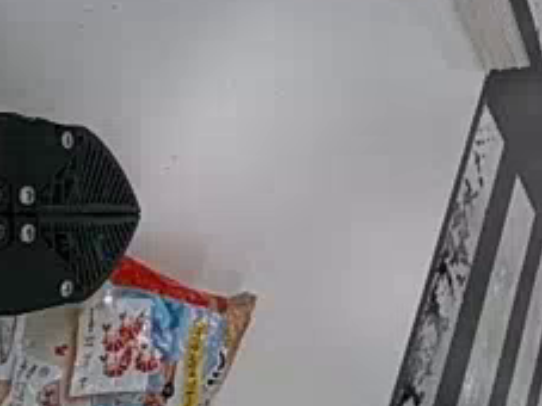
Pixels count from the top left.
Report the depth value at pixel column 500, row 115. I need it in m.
2.771
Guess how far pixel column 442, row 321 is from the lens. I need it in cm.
242.1
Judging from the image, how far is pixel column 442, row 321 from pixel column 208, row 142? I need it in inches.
93.6
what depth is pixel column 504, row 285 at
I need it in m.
3.091
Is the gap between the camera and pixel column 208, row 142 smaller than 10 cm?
No.
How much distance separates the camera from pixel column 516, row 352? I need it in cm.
344.7
